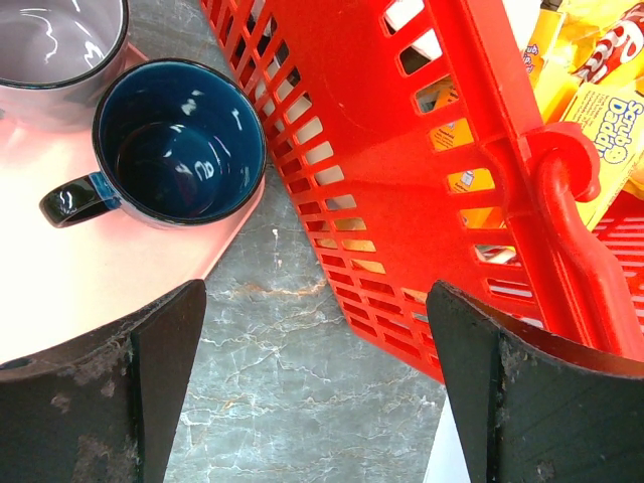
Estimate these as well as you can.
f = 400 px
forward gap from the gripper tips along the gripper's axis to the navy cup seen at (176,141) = 15.4 cm
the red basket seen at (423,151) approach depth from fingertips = 4.8 cm
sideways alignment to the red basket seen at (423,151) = right: 4.4 cm
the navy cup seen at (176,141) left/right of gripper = left
